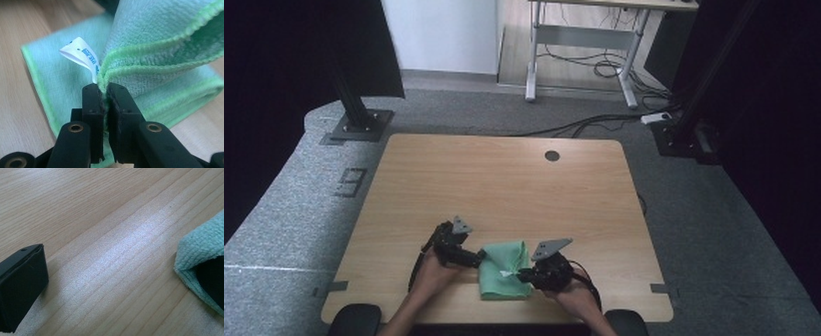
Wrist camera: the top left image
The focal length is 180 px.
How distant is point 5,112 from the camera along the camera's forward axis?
0.489 feet

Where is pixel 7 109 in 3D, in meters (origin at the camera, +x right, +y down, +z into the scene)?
(-0.092, 0.023, 0.151)

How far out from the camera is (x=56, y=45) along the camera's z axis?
0.501 feet

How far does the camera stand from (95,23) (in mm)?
167

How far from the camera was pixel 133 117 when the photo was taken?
0.242 feet

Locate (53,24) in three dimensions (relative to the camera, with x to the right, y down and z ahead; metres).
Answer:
(-0.065, -0.065, 0.196)

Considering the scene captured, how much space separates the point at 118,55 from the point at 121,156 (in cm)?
5.2

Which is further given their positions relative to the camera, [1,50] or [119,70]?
[1,50]

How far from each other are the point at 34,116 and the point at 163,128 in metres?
0.114

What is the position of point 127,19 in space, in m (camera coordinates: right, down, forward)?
(0.008, -0.036, 0.105)

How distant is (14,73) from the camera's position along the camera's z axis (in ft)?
0.552

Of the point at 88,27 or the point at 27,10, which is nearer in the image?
the point at 88,27

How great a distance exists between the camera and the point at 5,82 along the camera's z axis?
164mm

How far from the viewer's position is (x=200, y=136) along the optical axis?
13.4cm

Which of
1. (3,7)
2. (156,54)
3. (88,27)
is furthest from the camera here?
(3,7)

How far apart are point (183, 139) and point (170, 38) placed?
6.8 cm

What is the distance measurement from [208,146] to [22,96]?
15.1 centimetres

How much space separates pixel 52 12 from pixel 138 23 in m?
0.143

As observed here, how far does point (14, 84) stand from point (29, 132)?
5.2 cm

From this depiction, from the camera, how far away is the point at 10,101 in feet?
0.506

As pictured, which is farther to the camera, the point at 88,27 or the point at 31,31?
the point at 31,31

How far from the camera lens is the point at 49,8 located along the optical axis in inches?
8.22

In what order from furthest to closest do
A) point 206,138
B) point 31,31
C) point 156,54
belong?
point 31,31
point 206,138
point 156,54
